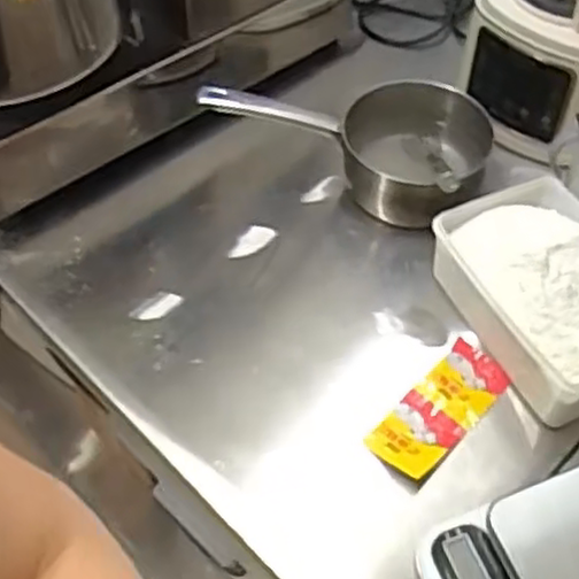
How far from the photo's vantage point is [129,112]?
1131mm

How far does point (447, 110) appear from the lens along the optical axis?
865 millimetres

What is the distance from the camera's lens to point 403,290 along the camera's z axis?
0.82 m

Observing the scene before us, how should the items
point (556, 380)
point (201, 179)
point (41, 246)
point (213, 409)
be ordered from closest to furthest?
point (556, 380) < point (213, 409) < point (41, 246) < point (201, 179)

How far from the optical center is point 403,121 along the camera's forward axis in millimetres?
889

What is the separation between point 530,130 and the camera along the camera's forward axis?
0.89m

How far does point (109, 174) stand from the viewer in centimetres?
91.2

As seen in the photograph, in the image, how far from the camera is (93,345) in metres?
0.76

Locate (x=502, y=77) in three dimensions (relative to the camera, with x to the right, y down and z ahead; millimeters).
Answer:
(235, -234, 871)

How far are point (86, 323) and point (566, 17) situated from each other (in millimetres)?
571

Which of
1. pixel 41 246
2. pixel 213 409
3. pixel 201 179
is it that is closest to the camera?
pixel 213 409

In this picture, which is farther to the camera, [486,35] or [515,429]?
[486,35]

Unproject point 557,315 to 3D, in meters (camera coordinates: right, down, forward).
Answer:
(0.227, 0.022, 0.674)

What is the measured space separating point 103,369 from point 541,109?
0.53 meters

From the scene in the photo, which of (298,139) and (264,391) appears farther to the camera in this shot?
(298,139)

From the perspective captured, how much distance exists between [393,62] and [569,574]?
69.4cm

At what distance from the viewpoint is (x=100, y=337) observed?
763 millimetres

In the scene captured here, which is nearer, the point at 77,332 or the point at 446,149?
the point at 77,332

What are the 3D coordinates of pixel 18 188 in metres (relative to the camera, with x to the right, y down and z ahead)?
(-0.385, -0.145, 1.187)

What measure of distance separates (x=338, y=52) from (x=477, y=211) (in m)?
0.43

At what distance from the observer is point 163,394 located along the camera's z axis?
740mm

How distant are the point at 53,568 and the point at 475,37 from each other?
73.3 centimetres

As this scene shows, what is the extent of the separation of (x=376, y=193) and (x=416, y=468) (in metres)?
0.29
